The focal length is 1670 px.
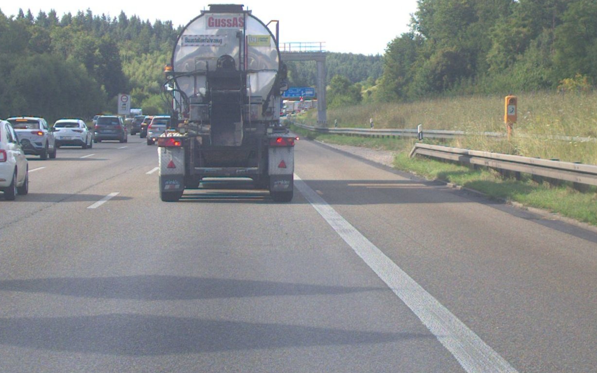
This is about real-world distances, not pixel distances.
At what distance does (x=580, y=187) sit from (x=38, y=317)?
17.3 m

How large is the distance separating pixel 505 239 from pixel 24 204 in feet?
35.1

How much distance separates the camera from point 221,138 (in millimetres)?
29470

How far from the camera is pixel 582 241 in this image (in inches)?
817

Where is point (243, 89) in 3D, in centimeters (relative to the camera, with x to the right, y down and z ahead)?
(-98, -172, 2991)

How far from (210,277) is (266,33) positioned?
1474cm

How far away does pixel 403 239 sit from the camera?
20884mm

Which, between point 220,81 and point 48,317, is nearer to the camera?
point 48,317

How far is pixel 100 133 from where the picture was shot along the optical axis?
7898 cm

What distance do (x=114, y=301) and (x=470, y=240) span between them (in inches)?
315

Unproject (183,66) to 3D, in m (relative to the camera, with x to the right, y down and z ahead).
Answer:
(-2.43, -2.50, 35.00)

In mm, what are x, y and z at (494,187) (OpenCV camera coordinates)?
(3972, 17, 33897)

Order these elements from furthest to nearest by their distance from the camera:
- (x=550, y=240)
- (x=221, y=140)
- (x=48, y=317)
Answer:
(x=221, y=140) → (x=550, y=240) → (x=48, y=317)

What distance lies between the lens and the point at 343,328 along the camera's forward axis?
12164 mm

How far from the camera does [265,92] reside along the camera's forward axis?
3005 centimetres

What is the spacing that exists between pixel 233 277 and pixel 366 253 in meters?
3.06

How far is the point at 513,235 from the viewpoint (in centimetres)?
2176

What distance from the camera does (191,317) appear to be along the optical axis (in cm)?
1275

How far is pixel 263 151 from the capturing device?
2969 cm

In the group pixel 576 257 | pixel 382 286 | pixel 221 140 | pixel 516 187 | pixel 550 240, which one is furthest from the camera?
pixel 516 187

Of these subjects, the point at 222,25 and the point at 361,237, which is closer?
the point at 361,237

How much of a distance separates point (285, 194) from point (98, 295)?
619 inches
